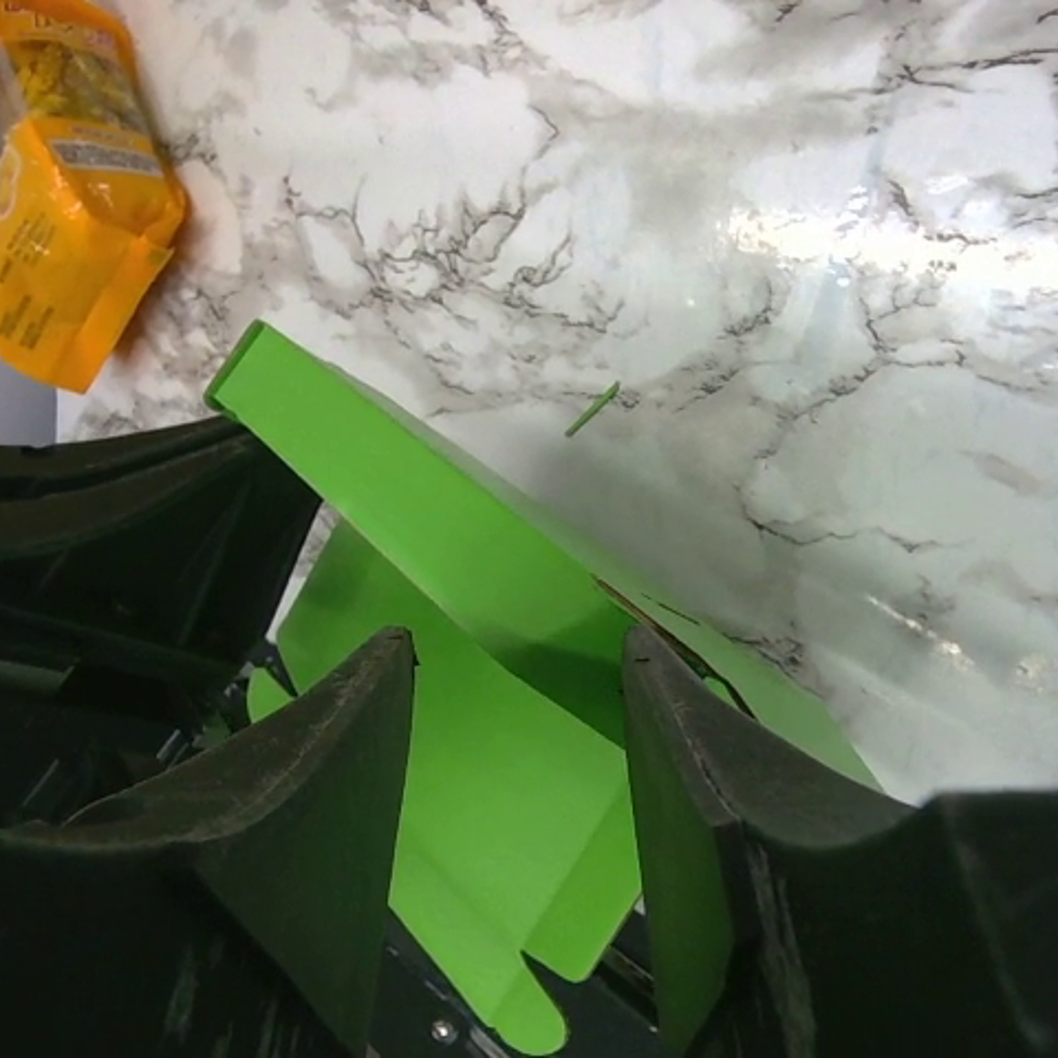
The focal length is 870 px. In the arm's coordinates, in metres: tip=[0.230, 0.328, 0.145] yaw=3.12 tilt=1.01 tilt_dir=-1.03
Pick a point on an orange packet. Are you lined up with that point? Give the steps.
Orange packet: pixel (67, 203)
Where the gripper would land if it went straight down: (540, 641)
Gap right in the picture ≈ -0.336 m
Gap up in the picture ≈ 0.158 m
Picture right, in the arm's axes = (cos(yaw), sin(yaw)) = (cos(3.12), sin(3.12)) = (-1.000, 0.022)
Picture up, in the arm's axes = (-sin(yaw), cos(yaw)) = (-0.022, -1.000)
Move = gap right × picture right + gap up × picture up = -0.336 × (-1.000, 0.022) + 0.158 × (-0.022, -1.000) = (0.333, -0.165) m
Target = tip + move = (0.230, 0.328) + (0.333, -0.165) = (0.563, 0.163) m
Length of the move = √(0.333² + (-0.165)²) = 0.372 m
Lined up (within 0.02 m)? 0.372 ≥ 0.02, so no
